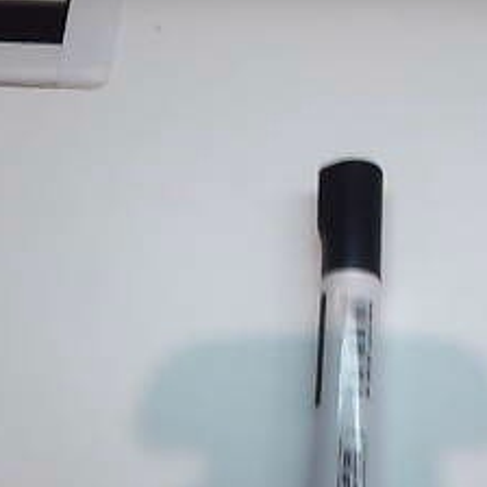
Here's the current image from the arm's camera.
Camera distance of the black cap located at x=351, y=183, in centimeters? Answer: 25.2cm
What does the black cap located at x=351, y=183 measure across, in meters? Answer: 0.016m
